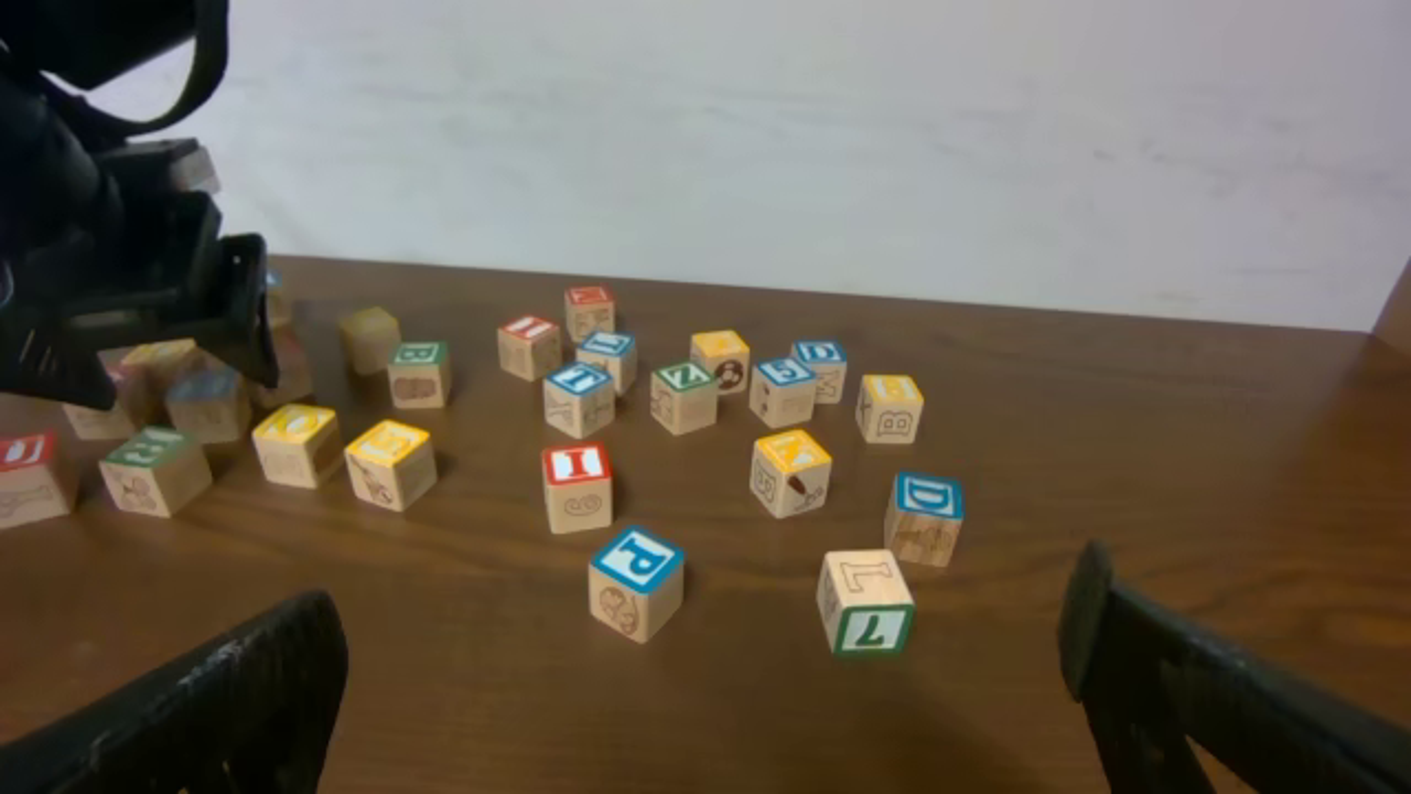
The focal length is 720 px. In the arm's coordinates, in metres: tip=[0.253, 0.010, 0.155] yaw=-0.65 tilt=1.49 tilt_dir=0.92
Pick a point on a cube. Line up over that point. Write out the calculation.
Cube: at (640, 565)
Going straight down, the gripper lands: below the picture
Error right in the picture ≈ -0.020 m
Error up in the picture ≈ 0.154 m
Picture right, in the arm's axes = (cos(yaw), sin(yaw)) = (cos(-0.65), sin(-0.65)) = (0.796, -0.605)
Picture up, in the arm's axes = (-sin(yaw), cos(yaw)) = (0.605, 0.796)
Move = error right × picture right + error up × picture up = -0.020 × (0.796, -0.605) + 0.154 × (0.605, 0.796) = (0.077, 0.135) m
Goal = tip + move = (0.253, 0.010) + (0.077, 0.135) = (0.330, 0.145) m
Distance to move = √(0.077² + 0.135²) = 0.155 m
Already lined up (within 0.02 m)? 0.155 ≥ 0.02, so no
